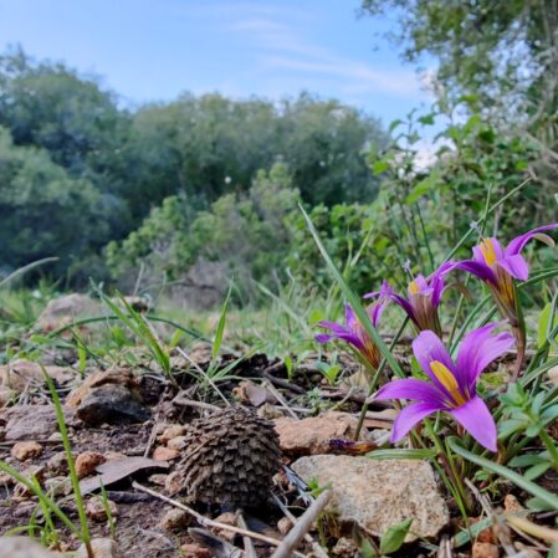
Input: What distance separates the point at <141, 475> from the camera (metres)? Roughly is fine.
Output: 0.22 m
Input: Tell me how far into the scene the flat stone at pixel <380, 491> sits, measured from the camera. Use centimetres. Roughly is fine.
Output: 20 cm
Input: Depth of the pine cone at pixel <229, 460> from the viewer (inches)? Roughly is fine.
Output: 8 in
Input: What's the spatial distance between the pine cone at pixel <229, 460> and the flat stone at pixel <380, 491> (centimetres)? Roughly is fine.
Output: 4 cm
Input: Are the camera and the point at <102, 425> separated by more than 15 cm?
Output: Yes
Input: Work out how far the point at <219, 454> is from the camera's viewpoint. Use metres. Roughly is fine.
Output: 0.20 m
